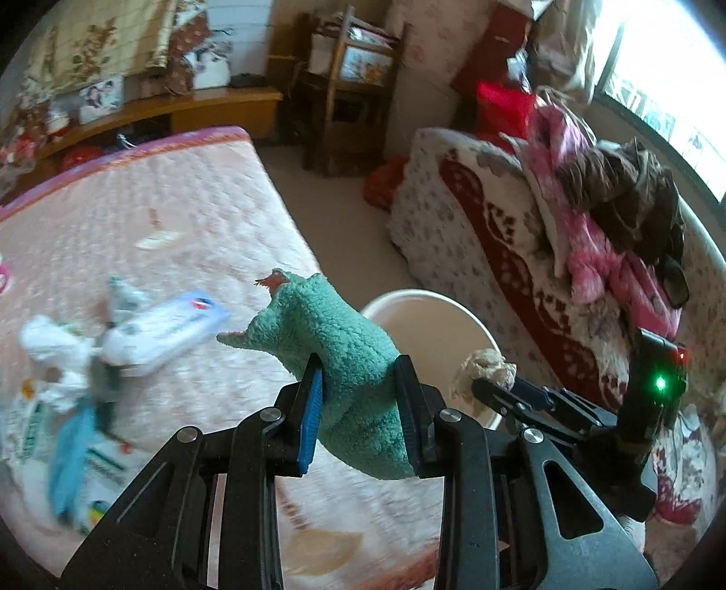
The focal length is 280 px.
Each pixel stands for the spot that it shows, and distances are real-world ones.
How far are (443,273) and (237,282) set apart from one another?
691 millimetres

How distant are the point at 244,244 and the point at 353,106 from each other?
1.27 m

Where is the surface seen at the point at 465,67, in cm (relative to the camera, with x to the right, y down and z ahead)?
(56.4, -121.4, 102.6)

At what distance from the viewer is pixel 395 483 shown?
193 millimetres

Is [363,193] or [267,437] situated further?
[363,193]

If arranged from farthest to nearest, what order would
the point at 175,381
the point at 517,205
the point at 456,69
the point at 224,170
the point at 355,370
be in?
the point at 456,69, the point at 517,205, the point at 224,170, the point at 175,381, the point at 355,370

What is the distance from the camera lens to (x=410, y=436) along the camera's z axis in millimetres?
79

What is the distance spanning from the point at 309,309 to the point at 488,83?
1.06m

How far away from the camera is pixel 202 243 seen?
0.30m

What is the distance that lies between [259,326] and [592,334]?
0.66 meters

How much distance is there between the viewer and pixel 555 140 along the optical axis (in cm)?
48.3

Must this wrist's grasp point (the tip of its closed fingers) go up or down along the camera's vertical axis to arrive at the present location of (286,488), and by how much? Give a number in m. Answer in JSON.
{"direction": "down", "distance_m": 0.112}

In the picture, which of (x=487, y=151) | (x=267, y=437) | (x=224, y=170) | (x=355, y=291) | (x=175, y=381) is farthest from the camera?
(x=355, y=291)

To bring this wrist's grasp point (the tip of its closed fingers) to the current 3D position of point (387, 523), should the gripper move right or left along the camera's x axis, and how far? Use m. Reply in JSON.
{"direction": "right", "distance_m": 0.023}

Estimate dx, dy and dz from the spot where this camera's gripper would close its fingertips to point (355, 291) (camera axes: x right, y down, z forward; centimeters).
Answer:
(-1.4, -5.3, 80.0)

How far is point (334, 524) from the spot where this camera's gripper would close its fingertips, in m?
0.14

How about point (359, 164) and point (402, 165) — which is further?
point (359, 164)

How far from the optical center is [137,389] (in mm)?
181

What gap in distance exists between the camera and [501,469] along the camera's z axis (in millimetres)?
65

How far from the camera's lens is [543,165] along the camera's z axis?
51.6 cm

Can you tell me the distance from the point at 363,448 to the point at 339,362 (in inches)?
1.66

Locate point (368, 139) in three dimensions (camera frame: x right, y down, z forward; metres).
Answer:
(0.049, -0.813, 1.283)

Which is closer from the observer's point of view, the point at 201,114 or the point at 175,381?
the point at 175,381

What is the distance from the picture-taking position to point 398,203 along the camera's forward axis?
975 mm

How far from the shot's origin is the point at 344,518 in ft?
0.55

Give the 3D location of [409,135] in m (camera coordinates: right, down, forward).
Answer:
(0.285, -0.908, 1.366)

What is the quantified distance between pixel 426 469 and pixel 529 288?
0.61 metres
